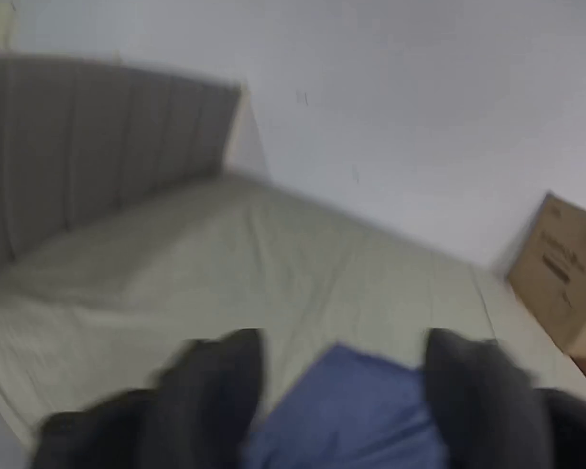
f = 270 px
1. The spot at pixel <186, 34> and the spot at pixel <327, 329>: which of them is farther from the lens?
My answer is the spot at pixel <186, 34>.
2. how about the spot at pixel <369, 294>, is it farther than 120 centimetres from the camera
Answer yes or no.
No
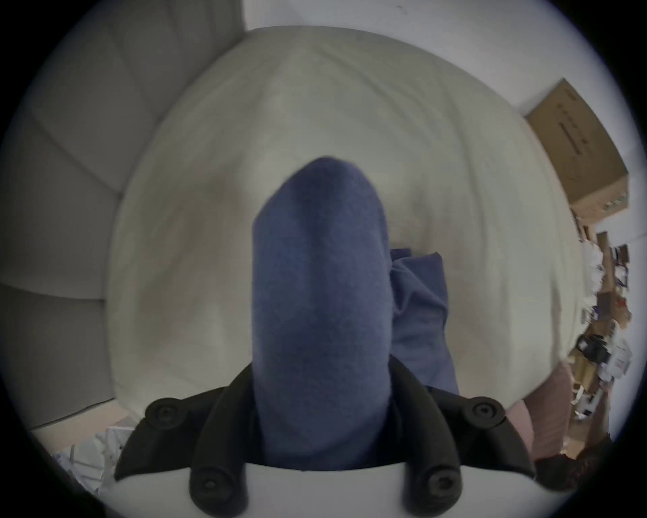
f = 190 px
3. The spot at pixel <466, 138> and the spot at pixel <171, 267>: which of them is farther from the lens?
My answer is the spot at pixel <466, 138>.
4. how about the spot at pixel <167, 260>, is it farther than 30 centimetres from the camera
Answer yes or no.
No
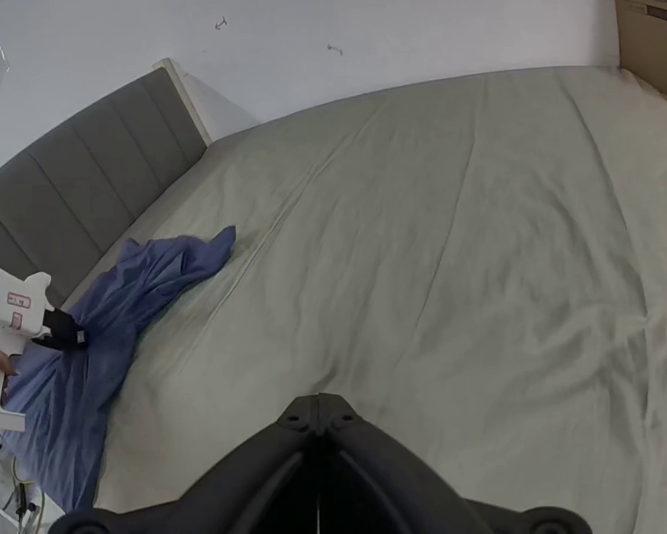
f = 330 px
5. The spot at pixel <83, 479> and the spot at pixel <224, 78>: which of them is farther from the lens?
My answer is the spot at pixel <224, 78>.
6. how about the spot at pixel <218, 55>, is it farther than 70 centimetres from the camera
Answer yes or no.
Yes
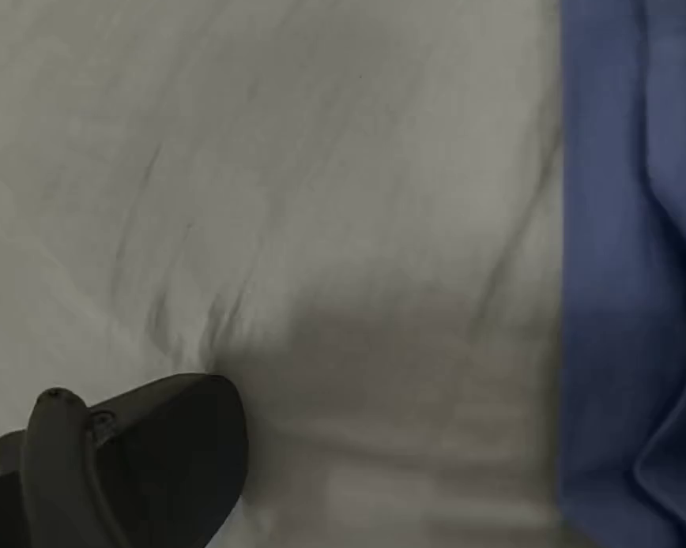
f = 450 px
7. how about the spot at pixel <604, 139>, is it farther than 2 centimetres from the camera
Answer yes or no.
Yes
